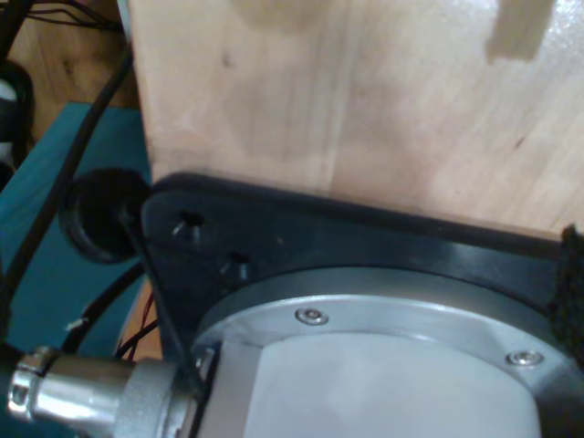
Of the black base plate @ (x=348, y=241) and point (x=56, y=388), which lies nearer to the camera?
The black base plate @ (x=348, y=241).
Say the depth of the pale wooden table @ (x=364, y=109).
0.101 meters.
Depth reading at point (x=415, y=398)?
0.126 meters.
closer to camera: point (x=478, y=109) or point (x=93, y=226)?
Point (x=478, y=109).
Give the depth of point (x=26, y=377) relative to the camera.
0.140 meters.
